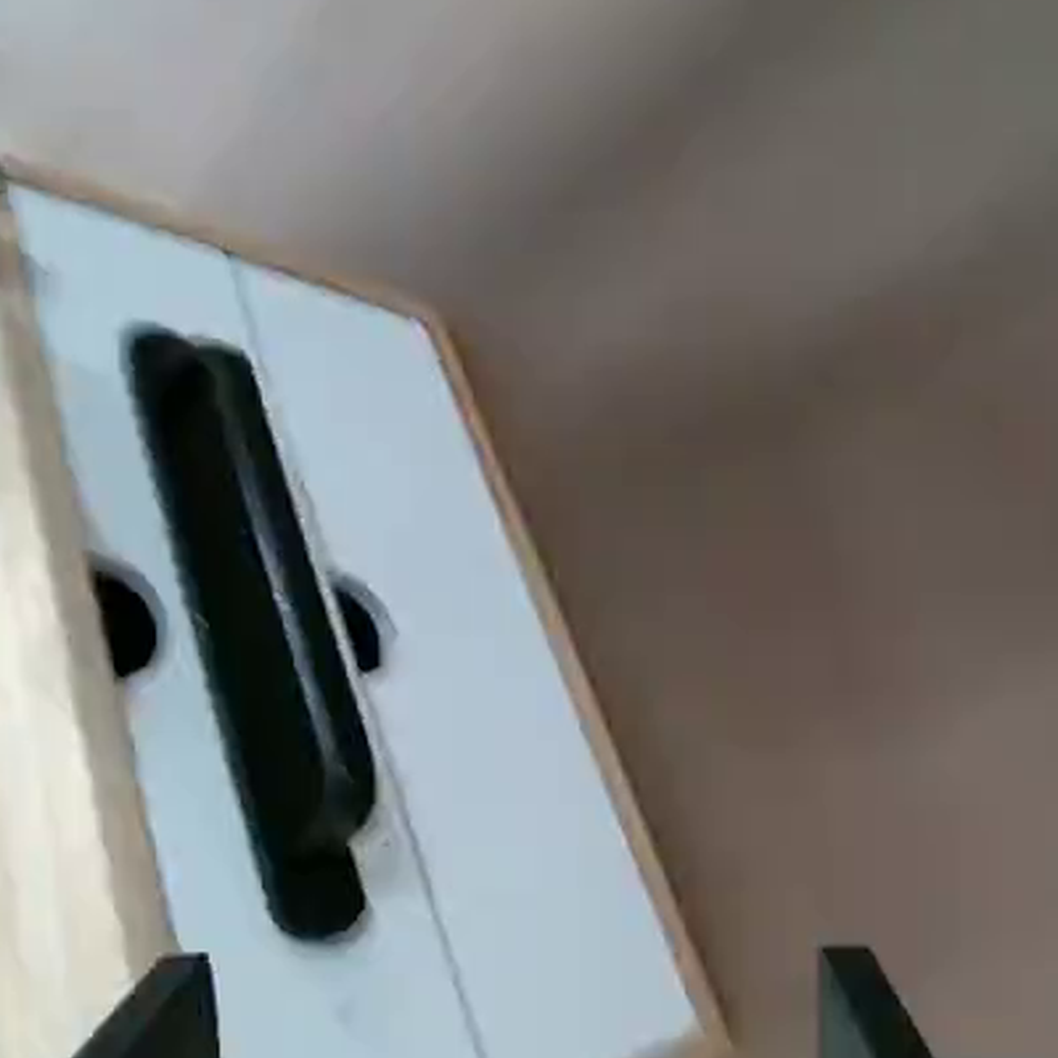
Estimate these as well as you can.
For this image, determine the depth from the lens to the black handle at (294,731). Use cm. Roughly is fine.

27 centimeters or so.

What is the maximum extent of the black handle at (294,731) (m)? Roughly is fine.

I make the black handle at (294,731) about 0.19 meters.

